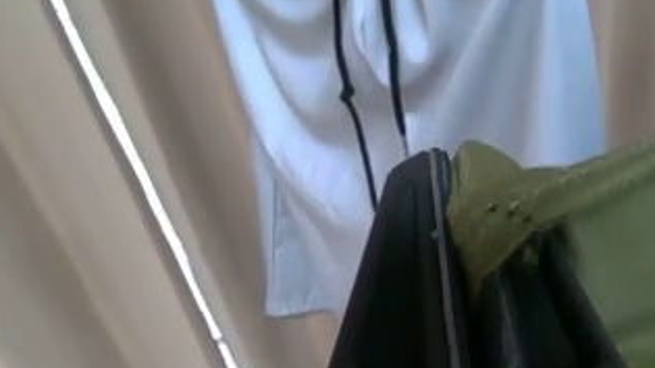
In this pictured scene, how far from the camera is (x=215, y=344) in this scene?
82.3cm

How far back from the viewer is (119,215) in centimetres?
70.0

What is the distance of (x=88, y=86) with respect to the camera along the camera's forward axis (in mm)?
624

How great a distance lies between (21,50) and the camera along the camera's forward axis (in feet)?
1.959

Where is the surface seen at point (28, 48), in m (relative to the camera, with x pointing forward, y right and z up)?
(0.597, -0.248, 0.113)

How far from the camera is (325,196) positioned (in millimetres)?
561

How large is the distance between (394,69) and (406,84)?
0.012 m

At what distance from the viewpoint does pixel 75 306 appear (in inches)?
29.76

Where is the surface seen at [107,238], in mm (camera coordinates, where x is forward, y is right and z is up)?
(710, -220, -55)

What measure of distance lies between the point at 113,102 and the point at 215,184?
13.4 cm

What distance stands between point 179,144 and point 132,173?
0.053 metres

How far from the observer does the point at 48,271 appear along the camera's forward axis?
2.373ft

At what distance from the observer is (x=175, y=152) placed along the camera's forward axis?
0.686 m

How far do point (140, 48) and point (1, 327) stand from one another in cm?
33.1

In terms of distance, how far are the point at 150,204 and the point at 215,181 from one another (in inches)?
2.66

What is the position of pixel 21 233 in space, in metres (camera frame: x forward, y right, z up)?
(0.695, -0.297, -0.050)

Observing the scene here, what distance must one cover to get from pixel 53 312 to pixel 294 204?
0.997ft

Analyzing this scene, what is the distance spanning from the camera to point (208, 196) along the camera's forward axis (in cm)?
72.3
